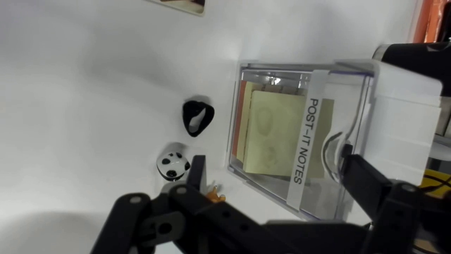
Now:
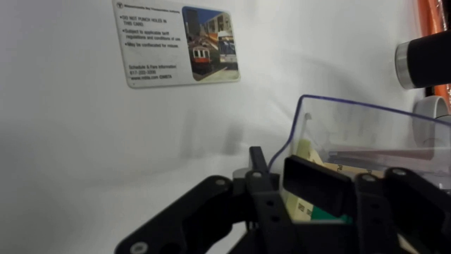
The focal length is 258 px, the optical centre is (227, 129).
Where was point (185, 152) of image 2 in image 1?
[131, 55]
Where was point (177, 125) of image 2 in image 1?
[130, 30]
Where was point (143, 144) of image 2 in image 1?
[95, 34]
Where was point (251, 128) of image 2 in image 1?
[199, 60]
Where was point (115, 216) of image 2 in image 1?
[57, 82]
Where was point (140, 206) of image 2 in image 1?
[80, 83]
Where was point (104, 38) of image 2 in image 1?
out of view
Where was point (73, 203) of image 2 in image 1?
[23, 57]
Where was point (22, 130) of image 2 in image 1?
out of view
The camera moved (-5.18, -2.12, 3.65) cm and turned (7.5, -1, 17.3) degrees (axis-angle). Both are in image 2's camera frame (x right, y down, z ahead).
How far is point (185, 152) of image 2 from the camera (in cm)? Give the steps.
Same point in image 1: (131, 55)
Lens distortion: small
Without the rotation = (131, 55) rotated by (-7.5, 1, -17.3) degrees = (126, 120)
Parallax in x = 126 - 185 = -59 px
Pixels from centre = 126 - 227 = -101 px
Depth = (focal length * move right - pixels from centre * move ahead) / parallax = (258 * (-5.18) - (-101) * 3.65) / (-59) = (-1336.44 - (-368.65)) / (-59) = -967.79 / (-59) = 16.4 cm
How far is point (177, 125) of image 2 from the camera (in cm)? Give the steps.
Same point in image 1: (130, 30)
Lens distortion: small
Without the rotation = (130, 30) rotated by (-7.5, 1, -17.3) degrees = (119, 98)
Parallax in x = 119 - 177 = -58 px
Pixels from centre = 119 - 227 = -108 px
Depth = (focal length * move right - pixels from centre * move ahead) / parallax = (258 * (-5.18) - (-108) * 3.65) / (-58) = (-1336.44 - (-394.2)) / (-58) = -942.24 / (-58) = 16.2 cm
